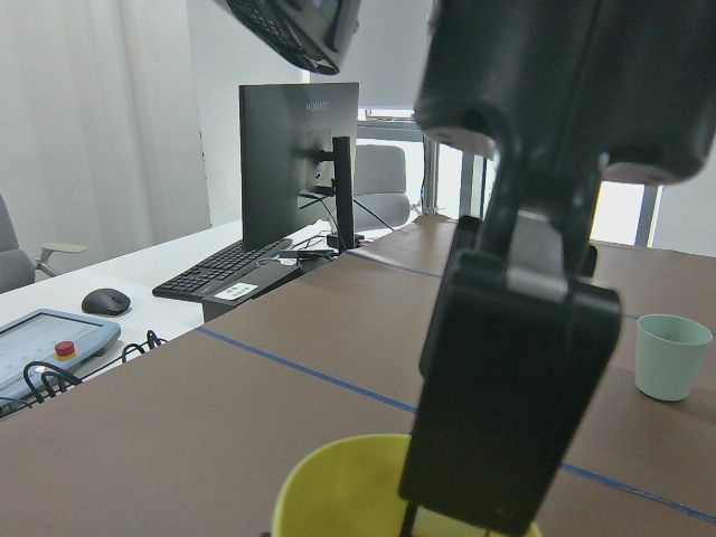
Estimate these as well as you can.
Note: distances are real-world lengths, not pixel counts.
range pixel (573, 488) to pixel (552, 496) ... 0.025 m
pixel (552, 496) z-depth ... 0.482 m
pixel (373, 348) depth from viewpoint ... 0.740 m
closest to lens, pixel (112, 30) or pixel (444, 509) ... pixel (444, 509)
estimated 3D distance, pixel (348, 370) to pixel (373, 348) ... 0.069 m
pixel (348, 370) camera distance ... 0.684 m
